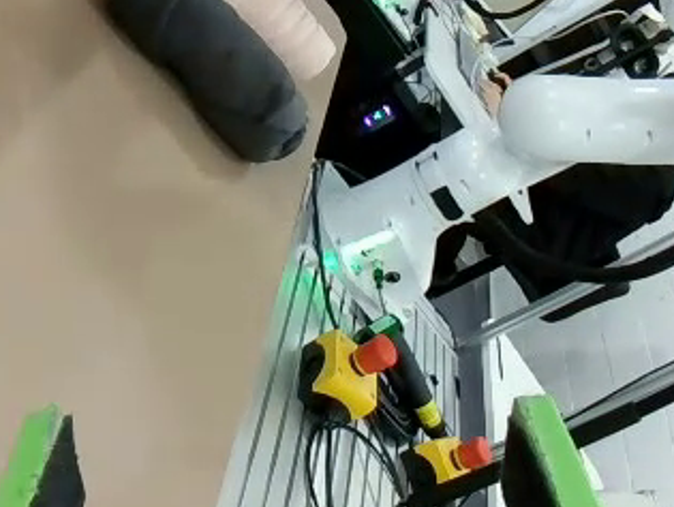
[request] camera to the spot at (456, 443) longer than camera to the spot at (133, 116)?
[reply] yes
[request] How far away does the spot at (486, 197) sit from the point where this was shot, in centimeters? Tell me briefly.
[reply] Maybe 103.4 centimeters.
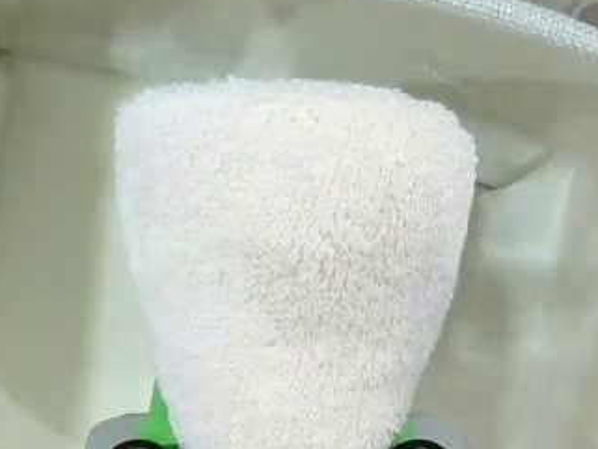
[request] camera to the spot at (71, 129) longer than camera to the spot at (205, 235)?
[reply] yes
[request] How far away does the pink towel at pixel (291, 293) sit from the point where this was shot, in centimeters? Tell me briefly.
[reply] Maybe 10.5 centimeters.
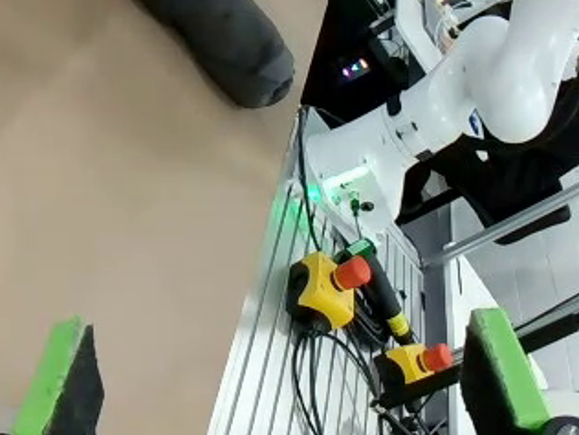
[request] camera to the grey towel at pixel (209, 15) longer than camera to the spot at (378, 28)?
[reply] no
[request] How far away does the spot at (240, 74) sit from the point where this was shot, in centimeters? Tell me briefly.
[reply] Maybe 61.7 centimeters.
